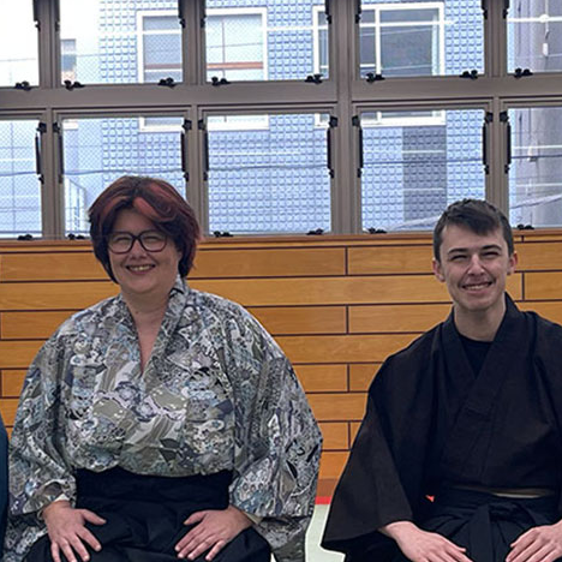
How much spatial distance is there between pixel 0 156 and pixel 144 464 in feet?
15.9

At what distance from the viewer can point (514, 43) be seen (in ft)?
23.7

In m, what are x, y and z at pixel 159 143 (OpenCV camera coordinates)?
(-0.77, -0.87, 7.37)

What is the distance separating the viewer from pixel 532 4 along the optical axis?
721 centimetres

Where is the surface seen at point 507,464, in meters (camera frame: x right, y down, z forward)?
(0.57, 0.46, 2.83)

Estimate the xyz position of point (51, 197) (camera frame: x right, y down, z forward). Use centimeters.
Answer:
(-145, -52, 733)

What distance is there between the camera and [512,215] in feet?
23.5

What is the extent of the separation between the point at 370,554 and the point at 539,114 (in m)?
4.85

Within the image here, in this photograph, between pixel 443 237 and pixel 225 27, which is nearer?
pixel 443 237

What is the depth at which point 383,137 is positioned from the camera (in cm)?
726

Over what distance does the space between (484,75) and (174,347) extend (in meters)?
4.69

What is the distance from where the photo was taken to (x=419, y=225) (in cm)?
718

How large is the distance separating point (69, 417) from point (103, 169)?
4560 mm

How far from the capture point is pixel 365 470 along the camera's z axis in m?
2.90

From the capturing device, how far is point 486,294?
2.84 meters

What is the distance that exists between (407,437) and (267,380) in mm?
412

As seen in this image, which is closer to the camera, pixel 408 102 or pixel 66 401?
pixel 66 401

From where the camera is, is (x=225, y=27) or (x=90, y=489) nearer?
(x=90, y=489)

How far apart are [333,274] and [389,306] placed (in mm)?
396

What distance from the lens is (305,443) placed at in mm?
3023

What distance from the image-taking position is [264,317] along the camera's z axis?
23.0 ft
